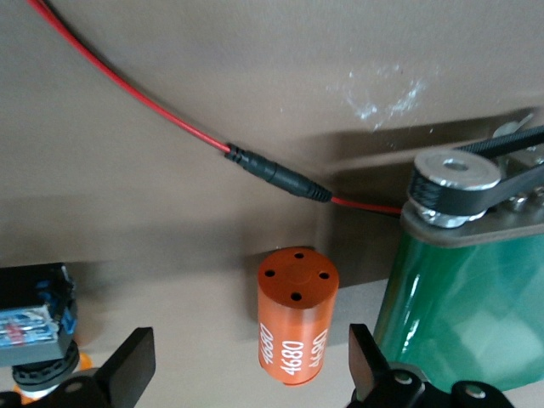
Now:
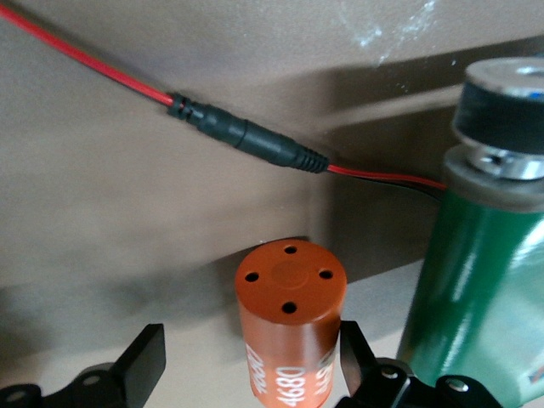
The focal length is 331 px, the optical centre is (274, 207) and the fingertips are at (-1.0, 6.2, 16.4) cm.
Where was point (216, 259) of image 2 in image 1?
[243, 258]
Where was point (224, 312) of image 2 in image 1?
[245, 299]
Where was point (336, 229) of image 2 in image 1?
[334, 243]
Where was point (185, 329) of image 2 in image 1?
[212, 309]
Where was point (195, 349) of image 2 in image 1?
[217, 327]
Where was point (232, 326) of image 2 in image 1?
[248, 311]
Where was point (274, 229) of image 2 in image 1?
[288, 238]
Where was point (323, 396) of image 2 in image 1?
[315, 369]
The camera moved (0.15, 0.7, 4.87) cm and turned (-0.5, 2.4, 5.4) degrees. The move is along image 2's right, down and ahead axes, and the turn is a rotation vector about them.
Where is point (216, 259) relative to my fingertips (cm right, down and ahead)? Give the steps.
Match in image 1: (243, 258)
Lens distortion: small
Corrected for the turn = (243, 258) rotated by (0.5, -2.4, -5.4) degrees = (234, 259)
Disparity in x = 234 - 216 = 18 px
Pixels from centre = 234 - 274 = -40 px
Depth = (focal length * move right - pixels from centre * move ahead) / disparity = (331 * 0.15 - (-40) * 4.87) / 18 = (49.65 - (-194.8)) / 18 = 244.45 / 18 = 13.6 cm
Right of the camera = (x - centre x) * depth / focal length = (216 - 274) * 13.6 / 331 = -2.4 cm
Down from the camera = (y - centre y) * depth / focal length = (259 - 207) * 13.6 / 331 = 2.1 cm
From the fingertips = (right, down, depth) - fingertips = (-2.4, 2.1, 13.6) - (-1.0, 6.2, 16.4) = (-1.4, -4.1, -2.8) cm
Between the fingers? no
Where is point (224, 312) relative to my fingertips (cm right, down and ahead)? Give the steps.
Match in image 1: (245, 299)
Lens distortion: small, but the shift is too small to rely on once the turn is undone
Depth by eye ~ 16.6 cm
Right of the camera = (x - centre x) * depth / focal length = (224 - 274) * 16.6 / 331 = -2.5 cm
Down from the camera = (y - centre y) * depth / focal length = (312 - 207) * 16.6 / 331 = 5.3 cm
From the fingertips = (right, down, depth) - fingertips = (-2.5, 5.3, 16.6) - (-1.0, 6.2, 16.4) = (-1.5, -0.9, 0.2) cm
Between the fingers? yes
